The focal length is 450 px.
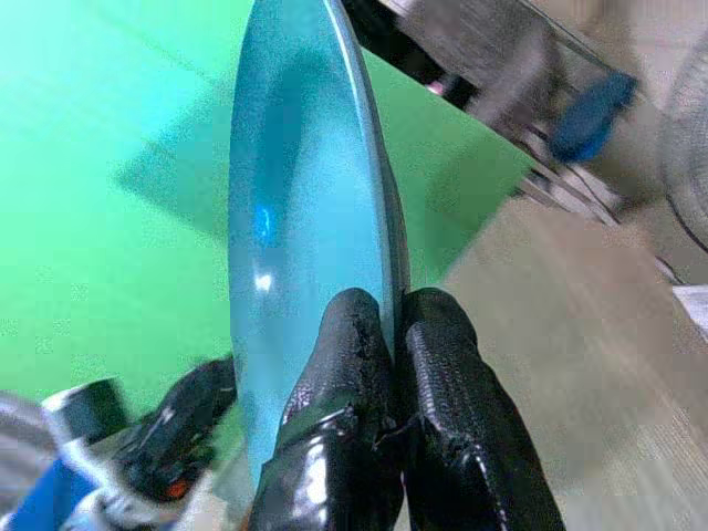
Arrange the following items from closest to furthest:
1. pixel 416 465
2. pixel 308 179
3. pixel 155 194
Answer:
pixel 416 465 < pixel 308 179 < pixel 155 194

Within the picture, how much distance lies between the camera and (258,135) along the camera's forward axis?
0.702ft

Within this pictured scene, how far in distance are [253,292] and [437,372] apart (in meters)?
0.18

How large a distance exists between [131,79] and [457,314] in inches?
15.54

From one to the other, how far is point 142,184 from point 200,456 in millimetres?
267

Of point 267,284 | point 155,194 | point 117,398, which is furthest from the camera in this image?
point 155,194

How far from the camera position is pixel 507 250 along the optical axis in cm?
37.3

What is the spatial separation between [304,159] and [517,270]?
0.755 feet

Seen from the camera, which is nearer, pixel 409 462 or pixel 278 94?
pixel 409 462

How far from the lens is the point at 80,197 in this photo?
17.53 inches

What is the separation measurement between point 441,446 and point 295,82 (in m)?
0.14

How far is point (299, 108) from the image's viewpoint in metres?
0.17

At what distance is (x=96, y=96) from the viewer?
1.273ft

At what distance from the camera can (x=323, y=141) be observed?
6.20 inches

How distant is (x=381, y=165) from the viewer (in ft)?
0.27

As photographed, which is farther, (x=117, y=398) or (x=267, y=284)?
(x=117, y=398)

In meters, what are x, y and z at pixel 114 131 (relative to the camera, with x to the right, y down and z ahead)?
(-0.216, -0.118, 0.405)

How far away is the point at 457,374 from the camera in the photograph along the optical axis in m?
0.07

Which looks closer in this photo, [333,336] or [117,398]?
[333,336]

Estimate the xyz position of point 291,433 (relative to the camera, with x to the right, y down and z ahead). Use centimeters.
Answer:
(-0.9, 2.5, 6.4)

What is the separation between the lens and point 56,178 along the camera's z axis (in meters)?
0.43

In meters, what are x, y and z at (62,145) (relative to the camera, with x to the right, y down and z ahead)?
(-0.270, -0.108, 0.415)

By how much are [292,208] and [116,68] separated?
284 millimetres
